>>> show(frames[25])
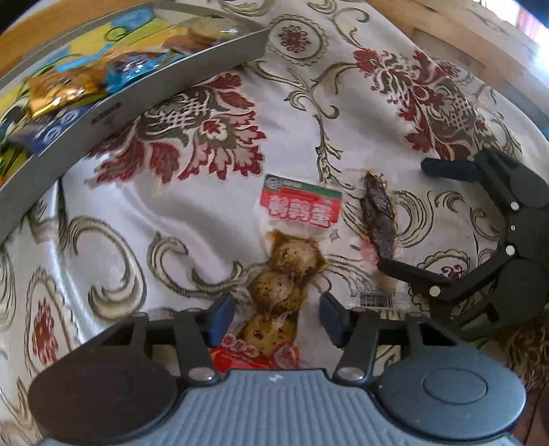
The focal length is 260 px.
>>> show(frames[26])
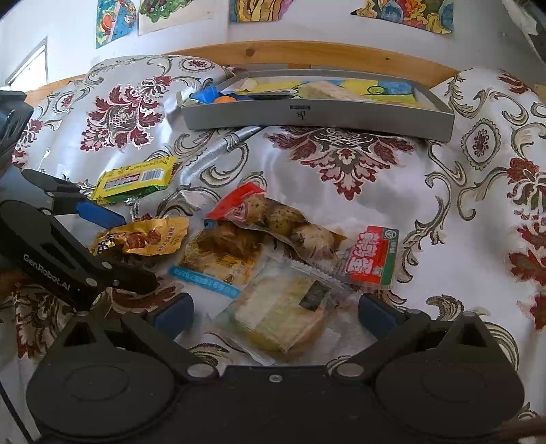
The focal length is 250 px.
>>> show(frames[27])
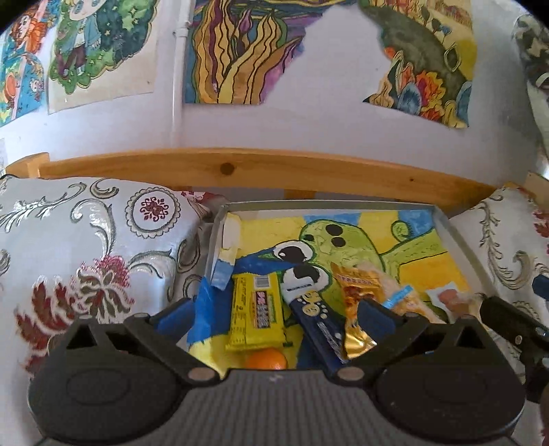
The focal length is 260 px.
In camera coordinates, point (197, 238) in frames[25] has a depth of 152mm.
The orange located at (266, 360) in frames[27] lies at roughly 190mm from the camera.
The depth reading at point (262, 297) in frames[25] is 150mm.
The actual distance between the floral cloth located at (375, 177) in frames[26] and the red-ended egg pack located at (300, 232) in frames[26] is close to 98mm.
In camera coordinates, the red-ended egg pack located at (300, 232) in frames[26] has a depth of 176mm.
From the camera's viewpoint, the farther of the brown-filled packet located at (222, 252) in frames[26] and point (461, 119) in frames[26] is point (461, 119) in frames[26].
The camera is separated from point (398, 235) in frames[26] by 174mm.
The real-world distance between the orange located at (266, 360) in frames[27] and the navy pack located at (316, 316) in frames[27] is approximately 67mm.
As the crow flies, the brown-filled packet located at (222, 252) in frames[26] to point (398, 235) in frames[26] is 133mm.
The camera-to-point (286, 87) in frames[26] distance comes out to 436mm.
